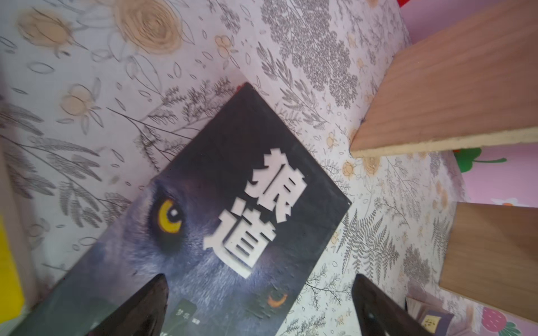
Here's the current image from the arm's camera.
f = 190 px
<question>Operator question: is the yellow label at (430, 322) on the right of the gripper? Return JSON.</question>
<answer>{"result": true}</answer>
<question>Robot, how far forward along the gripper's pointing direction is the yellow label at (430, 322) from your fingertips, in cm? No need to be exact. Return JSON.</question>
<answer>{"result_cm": 12}</answer>
